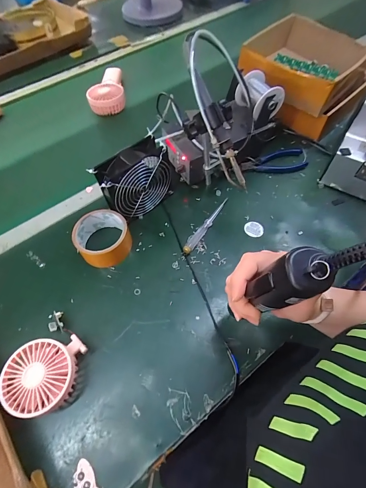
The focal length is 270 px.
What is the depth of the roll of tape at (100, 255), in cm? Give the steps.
Edges: (71, 238), (131, 238)
Physical size parallel to the image plane ≈ 10.2 cm
Size in the image = 131 − 71 = 60 px
Distance from the camera = focal length × physical size / size in the image = 270 × 10.2 / 60 = 45.9 cm
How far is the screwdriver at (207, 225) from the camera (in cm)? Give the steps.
Edges: (226, 197), (184, 253)
Physical size parallel to the image plane ≈ 12.7 cm
Size in the image = √((226 − 184)² + (253 − 197)²) = 70 px
Distance from the camera = focal length × physical size / size in the image = 270 × 12.7 / 70 = 49.0 cm
